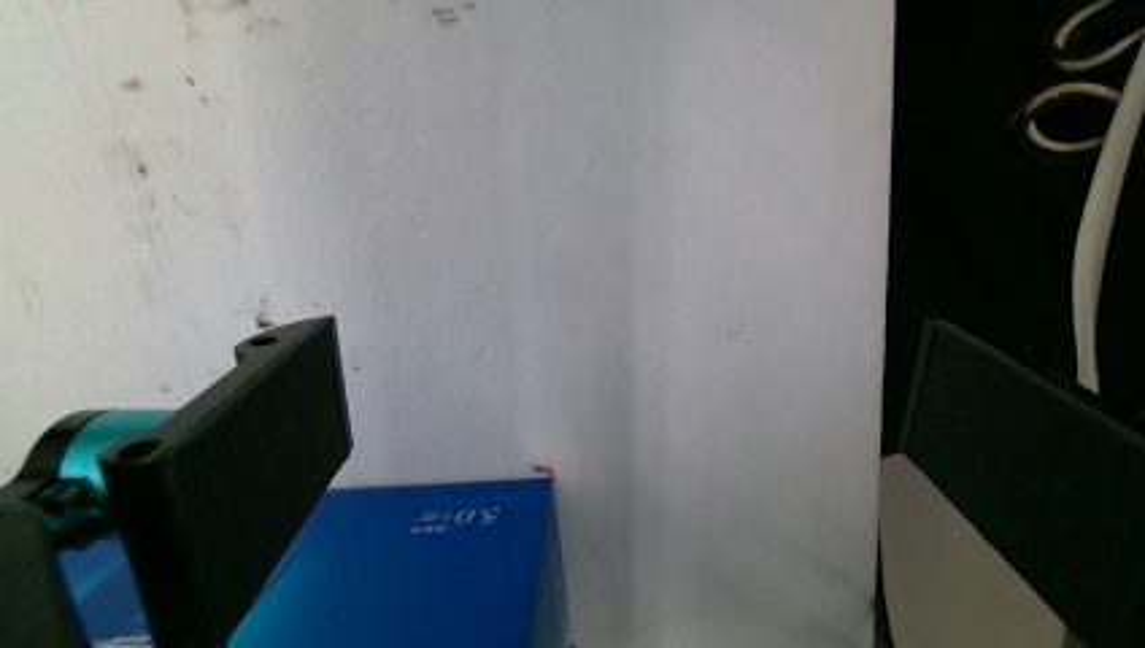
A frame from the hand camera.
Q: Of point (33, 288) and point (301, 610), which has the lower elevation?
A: Point (33, 288)
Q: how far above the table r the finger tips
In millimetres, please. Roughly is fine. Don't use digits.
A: One hundred twenty-five millimetres
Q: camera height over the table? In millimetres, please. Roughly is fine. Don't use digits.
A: Two hundred thirty-three millimetres
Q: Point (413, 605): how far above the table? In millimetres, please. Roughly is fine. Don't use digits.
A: Seventy-four millimetres
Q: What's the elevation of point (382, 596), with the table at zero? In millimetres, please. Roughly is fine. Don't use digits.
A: Sixty-nine millimetres
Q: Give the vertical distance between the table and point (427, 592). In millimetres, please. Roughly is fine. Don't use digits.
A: Sixty-nine millimetres
